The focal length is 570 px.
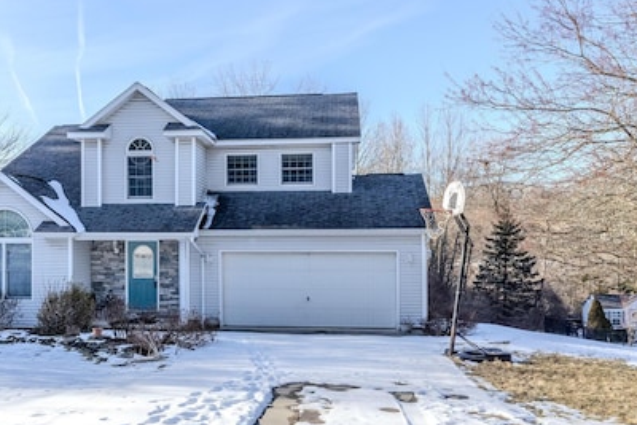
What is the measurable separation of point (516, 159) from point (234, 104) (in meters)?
11.0

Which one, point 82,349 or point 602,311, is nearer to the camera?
point 82,349

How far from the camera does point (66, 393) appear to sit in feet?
22.2

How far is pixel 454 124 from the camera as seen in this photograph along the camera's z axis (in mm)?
30095

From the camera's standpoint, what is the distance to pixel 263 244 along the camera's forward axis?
1462 cm

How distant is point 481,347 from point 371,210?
4805mm

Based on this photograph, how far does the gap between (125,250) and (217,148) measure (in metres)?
4.04

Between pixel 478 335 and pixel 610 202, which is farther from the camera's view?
pixel 478 335

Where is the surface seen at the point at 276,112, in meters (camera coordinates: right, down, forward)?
(-1.37, -3.15, 17.91)

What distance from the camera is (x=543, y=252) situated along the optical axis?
10323 mm

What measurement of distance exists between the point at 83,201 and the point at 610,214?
40.7 feet

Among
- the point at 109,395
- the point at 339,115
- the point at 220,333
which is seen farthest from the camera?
the point at 339,115

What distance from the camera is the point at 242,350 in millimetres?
10594

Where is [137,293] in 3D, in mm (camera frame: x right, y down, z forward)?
(-4857, 2178, 14688)

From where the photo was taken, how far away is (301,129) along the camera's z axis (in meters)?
16.6

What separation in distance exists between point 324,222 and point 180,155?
14.1 ft

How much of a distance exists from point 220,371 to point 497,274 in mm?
24442

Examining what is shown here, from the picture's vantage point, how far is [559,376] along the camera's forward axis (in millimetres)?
9236

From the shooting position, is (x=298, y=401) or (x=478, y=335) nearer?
(x=298, y=401)

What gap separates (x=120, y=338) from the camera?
37.1ft

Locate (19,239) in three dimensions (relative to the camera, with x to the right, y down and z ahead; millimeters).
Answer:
(-7538, 673, 13508)

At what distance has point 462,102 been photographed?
9.80m

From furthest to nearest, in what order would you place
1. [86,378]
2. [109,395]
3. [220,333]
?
[220,333]
[86,378]
[109,395]
